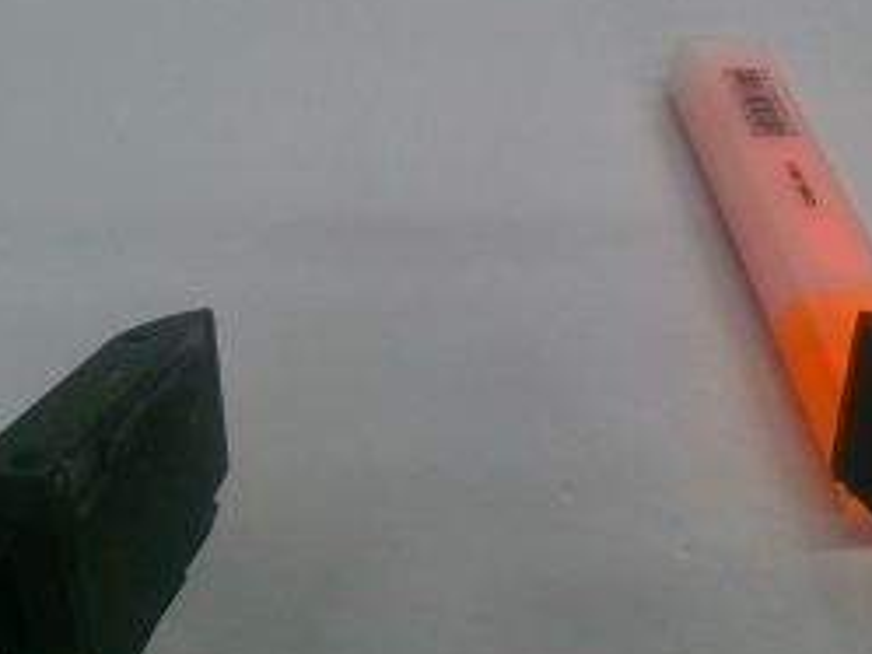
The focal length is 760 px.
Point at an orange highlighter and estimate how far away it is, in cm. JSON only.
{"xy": [814, 267], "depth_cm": 14.4}
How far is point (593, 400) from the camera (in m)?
0.142
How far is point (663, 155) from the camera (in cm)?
18.0
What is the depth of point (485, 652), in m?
0.116
